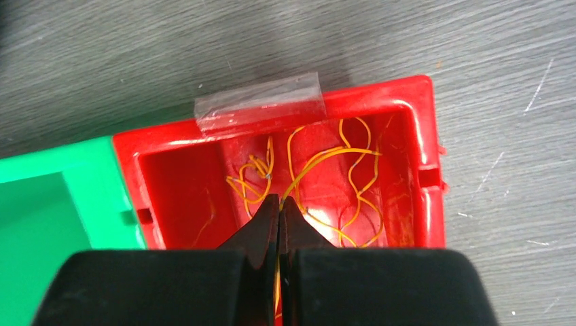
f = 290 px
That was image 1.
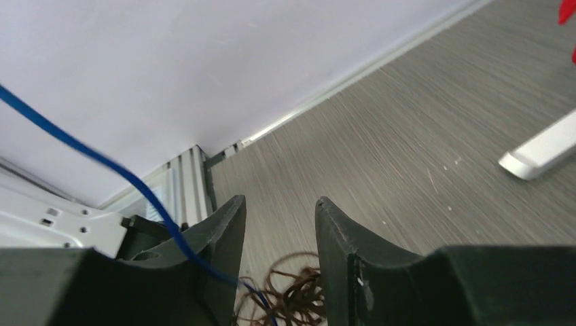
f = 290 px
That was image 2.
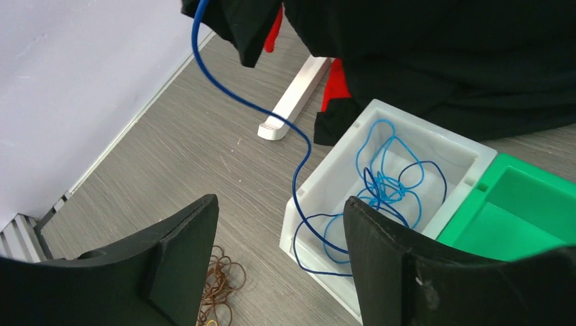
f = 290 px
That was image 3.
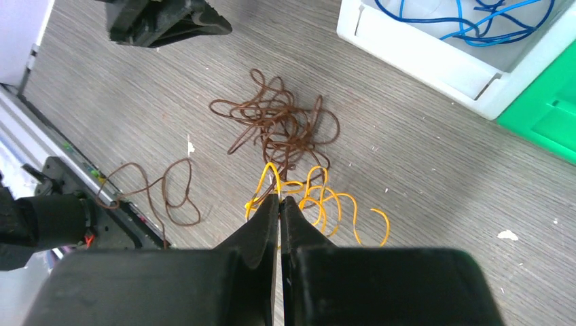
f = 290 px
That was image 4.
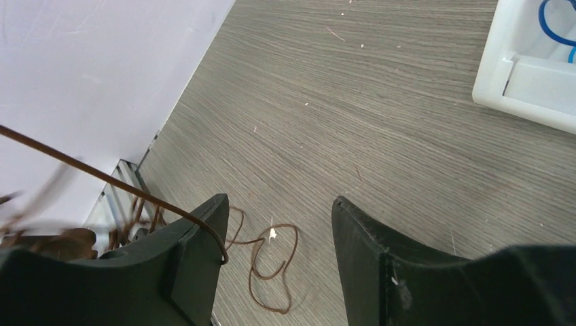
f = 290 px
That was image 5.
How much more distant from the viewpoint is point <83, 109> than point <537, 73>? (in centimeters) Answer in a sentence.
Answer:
It's 35.6 cm farther away.
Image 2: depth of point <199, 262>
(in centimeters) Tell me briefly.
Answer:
6.9 cm.
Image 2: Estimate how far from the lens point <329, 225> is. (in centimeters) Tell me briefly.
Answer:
Approximately 10.1 cm.
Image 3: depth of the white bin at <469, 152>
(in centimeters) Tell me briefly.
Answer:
Around 24.5 cm.
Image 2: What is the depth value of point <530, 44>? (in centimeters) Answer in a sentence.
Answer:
It's 41.5 cm away.
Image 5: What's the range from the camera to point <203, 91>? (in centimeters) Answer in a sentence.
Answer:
Point <203, 91> sits about 43.8 cm away.
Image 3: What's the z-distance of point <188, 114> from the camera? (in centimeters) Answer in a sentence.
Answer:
It's roughly 52.1 cm from the lens.
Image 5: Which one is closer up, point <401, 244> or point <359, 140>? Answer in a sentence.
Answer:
I'd say point <401, 244>.
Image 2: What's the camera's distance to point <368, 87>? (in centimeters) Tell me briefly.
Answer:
Looks like 50.9 cm.
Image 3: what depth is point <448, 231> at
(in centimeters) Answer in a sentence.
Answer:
It's about 22.3 cm away.
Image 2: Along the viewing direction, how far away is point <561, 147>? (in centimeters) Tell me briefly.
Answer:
Roughly 29.7 cm.
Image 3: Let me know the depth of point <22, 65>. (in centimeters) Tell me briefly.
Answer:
About 48.3 cm from the camera.
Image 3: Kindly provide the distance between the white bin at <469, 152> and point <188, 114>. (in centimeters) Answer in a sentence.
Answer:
They're about 43.5 cm apart.
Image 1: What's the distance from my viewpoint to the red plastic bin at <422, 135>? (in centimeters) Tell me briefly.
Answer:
Around 9.8 cm.
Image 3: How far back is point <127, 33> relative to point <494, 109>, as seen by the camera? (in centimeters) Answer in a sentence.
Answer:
That's about 28.2 cm.
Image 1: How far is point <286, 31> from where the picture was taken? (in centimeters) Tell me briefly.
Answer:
16.7 cm.
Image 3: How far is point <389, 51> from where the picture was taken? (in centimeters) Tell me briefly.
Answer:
Looks like 33.2 cm.
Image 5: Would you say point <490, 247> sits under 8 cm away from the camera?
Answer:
No.
